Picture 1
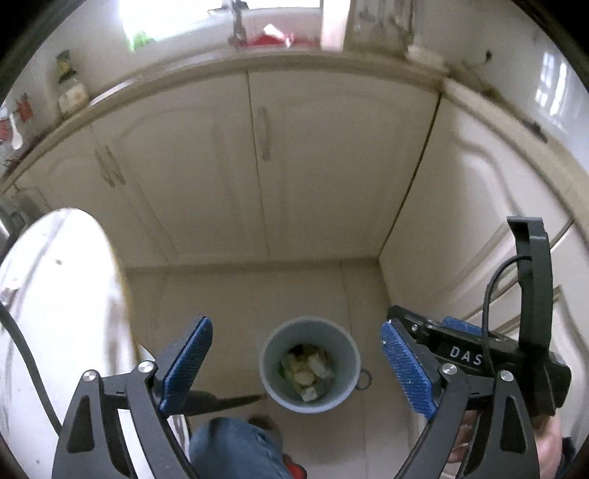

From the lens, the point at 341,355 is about 27 in away.
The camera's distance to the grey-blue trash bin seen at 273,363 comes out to 26 in.
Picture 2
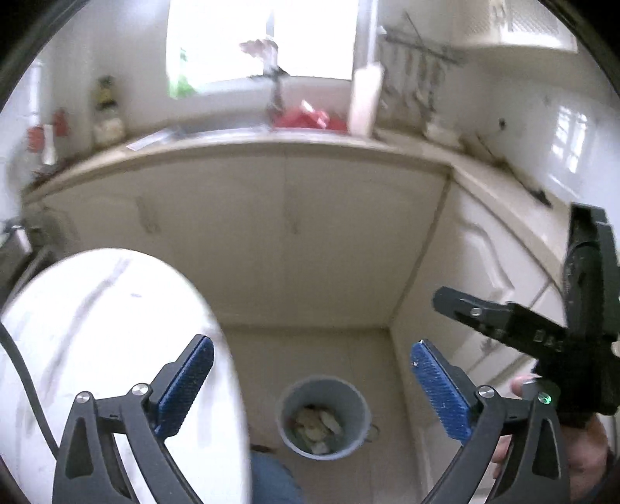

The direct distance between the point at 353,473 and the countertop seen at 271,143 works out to 42 in.
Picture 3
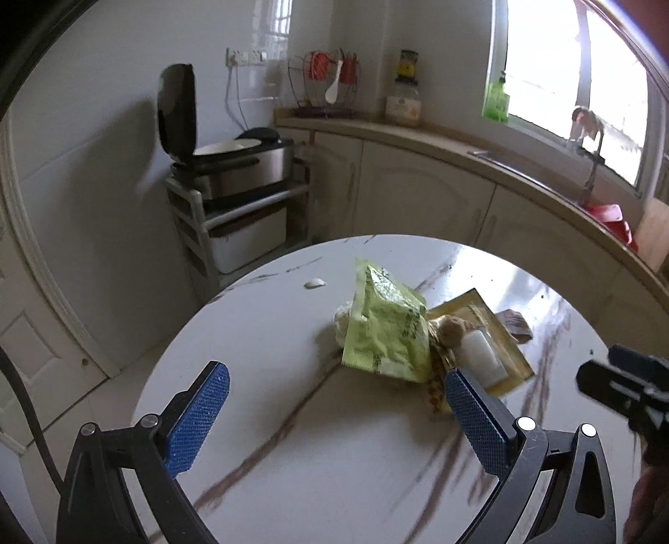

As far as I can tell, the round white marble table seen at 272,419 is 8 in from the camera.
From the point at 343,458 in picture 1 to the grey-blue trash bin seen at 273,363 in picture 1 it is 18 in.
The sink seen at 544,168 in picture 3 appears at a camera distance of 33 in.
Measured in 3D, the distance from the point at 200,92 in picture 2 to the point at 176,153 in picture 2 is 26 in.
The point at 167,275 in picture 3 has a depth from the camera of 38 in.
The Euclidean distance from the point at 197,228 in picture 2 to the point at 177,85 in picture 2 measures 33 in.
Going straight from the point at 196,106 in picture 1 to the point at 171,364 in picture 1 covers 21 in.
